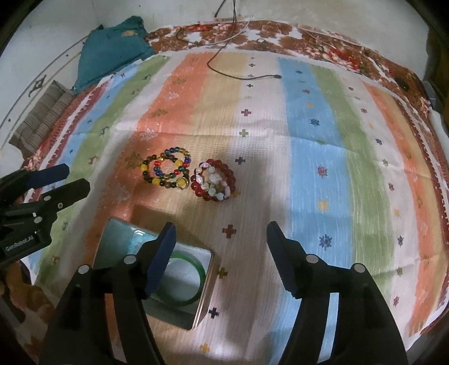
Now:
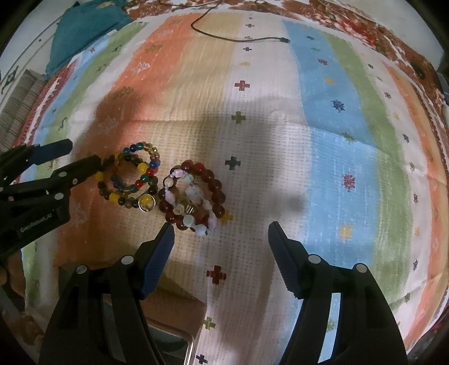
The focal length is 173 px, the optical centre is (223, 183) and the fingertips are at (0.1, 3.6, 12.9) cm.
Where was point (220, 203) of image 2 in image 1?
[232, 183]
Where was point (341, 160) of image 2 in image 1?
[315, 156]
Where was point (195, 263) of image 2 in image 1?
[215, 222]
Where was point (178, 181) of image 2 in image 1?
[204, 171]
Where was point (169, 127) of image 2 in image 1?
[197, 138]
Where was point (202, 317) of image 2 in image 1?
[217, 268]
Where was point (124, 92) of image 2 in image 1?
[160, 113]
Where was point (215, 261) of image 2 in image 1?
[229, 220]
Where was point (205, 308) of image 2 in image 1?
[220, 259]
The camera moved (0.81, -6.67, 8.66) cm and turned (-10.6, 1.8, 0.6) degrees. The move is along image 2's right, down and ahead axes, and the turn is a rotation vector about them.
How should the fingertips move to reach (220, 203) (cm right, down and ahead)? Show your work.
Same point in image 1: (232, 183)
Lens distortion: small
Corrected for the turn = (232, 183) rotated by (10.6, -1.8, -0.6) degrees = (226, 151)
Disparity in y = 151 − 203 = -52 px
Pixels from centre = 151 − 183 = -32 px
Depth = (focal length × move down − pixels from centre × move ahead) ÷ disparity = (173 × (-6.67) − (-32) × 8.66) ÷ (-52) = (-1153.91 − (-277.12)) ÷ (-52) = -876.79 ÷ (-52) = 16.9 cm
Right of the camera = (x − centre x) × depth ÷ focal length = (220 − 223) × 16.9 ÷ 173 = -0.3 cm
Down from the camera = (y − centre y) × depth ÷ focal length = (203 − 183) × 16.9 ÷ 173 = 2.0 cm
From the fingertips = (right, down, depth) − fingertips = (-0.3, 2.0, 16.9) − (0.1, 3.6, 12.9) = (-0.4, -1.6, 4.0) cm
Between the fingers? no
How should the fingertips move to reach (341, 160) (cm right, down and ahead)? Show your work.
Same point in image 1: (315, 156)
Lens distortion: significant, but it mostly cancels in the depth
Corrected for the turn = (315, 156) rotated by (10.6, -1.8, -0.6) degrees = (312, 122)
Disparity in y = 122 − 160 = -38 px
Pixels from centre = 122 − 183 = -61 px
Depth = (focal length × move down − pixels from centre × move ahead) ÷ disparity = (173 × (-6.67) − (-61) × 8.66) ÷ (-38) = (-1153.91 − (-528.26)) ÷ (-38) = -625.65 ÷ (-38) = 16.5 cm
Right of the camera ≈ 13.7 cm
Down from the camera ≈ -2.7 cm
From the fingertips = (right, down, depth) − fingertips = (13.7, -2.7, 16.5) − (0.1, 3.6, 12.9) = (13.6, -6.3, 3.6) cm
Between the fingers? no
